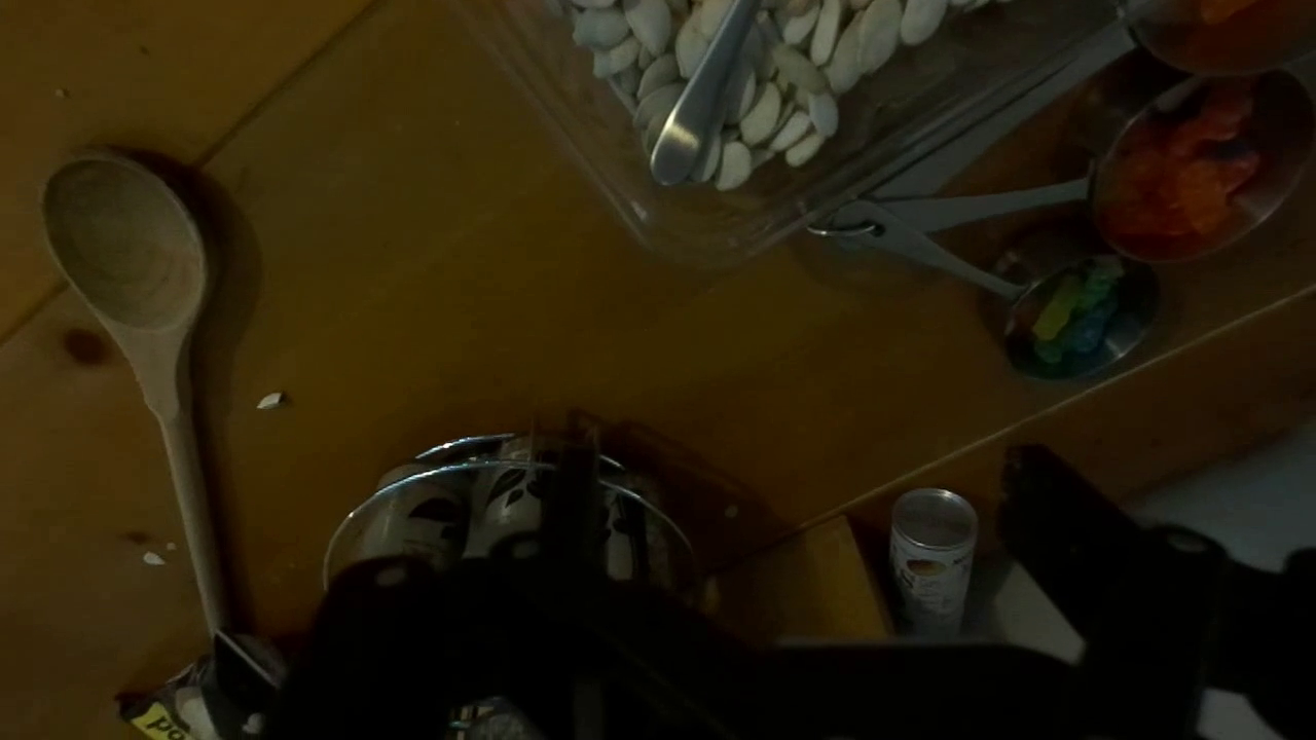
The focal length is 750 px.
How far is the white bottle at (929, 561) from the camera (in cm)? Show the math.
Physical size ≈ 3.9 cm
Opposite edges: (888, 558), (972, 566)
Apparent size = √((972 − 888)² + (566 − 558)²) = 84 px
Distance = focal length × physical size / apparent size = 750 × 3.9 / 84 = 34.8 cm
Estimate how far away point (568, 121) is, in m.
0.27
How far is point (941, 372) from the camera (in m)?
0.35
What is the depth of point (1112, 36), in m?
0.22
